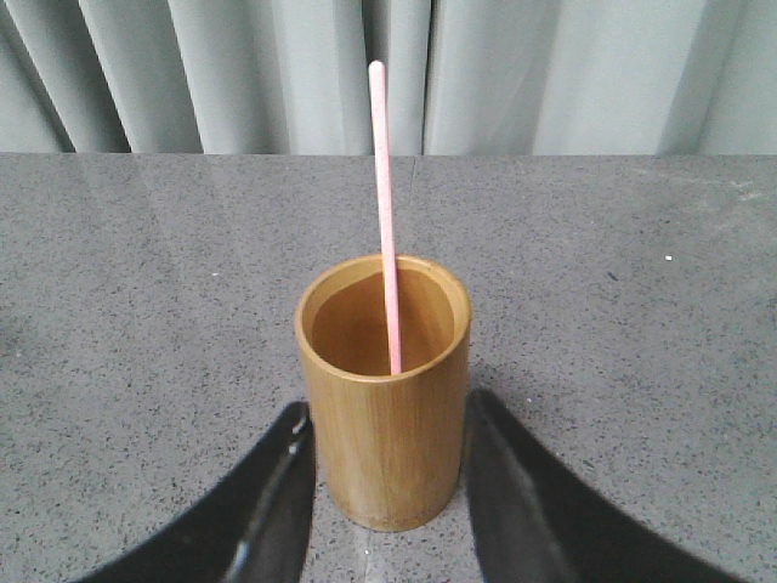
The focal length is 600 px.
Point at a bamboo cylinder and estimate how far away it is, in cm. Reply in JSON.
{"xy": [390, 430], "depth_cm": 25.8}
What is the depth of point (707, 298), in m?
0.451
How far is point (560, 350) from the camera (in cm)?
41.8
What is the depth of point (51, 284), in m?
0.497
